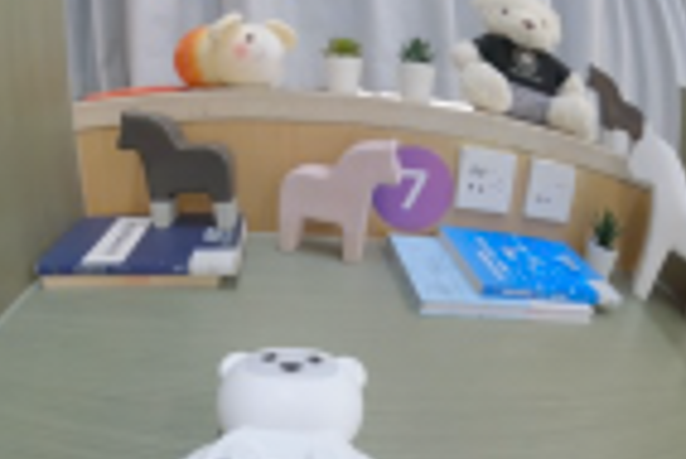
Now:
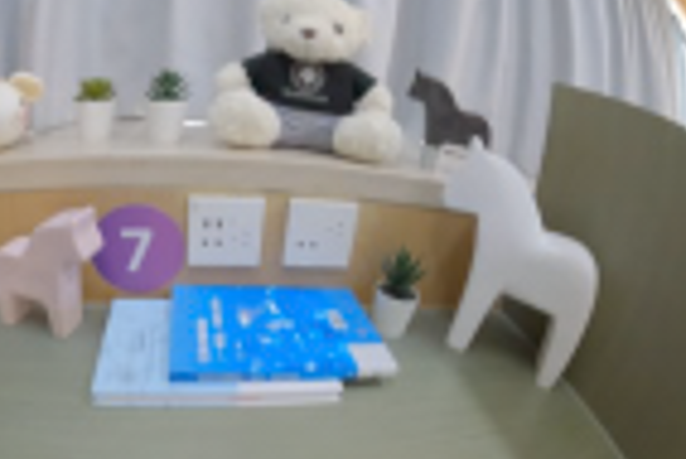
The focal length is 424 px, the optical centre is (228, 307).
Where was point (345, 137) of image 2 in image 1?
[559, 113]
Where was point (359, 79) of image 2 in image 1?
[560, 68]
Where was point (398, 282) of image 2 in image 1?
[604, 236]
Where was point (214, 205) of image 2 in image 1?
[480, 155]
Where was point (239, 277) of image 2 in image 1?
[491, 223]
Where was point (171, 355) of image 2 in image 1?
[474, 274]
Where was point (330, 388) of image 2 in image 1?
[585, 311]
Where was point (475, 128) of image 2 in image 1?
[635, 117]
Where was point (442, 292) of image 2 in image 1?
[622, 254]
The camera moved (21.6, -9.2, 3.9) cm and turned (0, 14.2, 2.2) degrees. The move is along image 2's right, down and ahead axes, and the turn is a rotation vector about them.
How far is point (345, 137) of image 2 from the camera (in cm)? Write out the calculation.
Same point in image 1: (559, 113)
Lens distortion: too large to triangulate
Estimated depth ≈ 49.5 cm
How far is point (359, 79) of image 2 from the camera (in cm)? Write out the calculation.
Same point in image 1: (560, 68)
Lens distortion: too large to triangulate
Estimated depth ≈ 48.9 cm
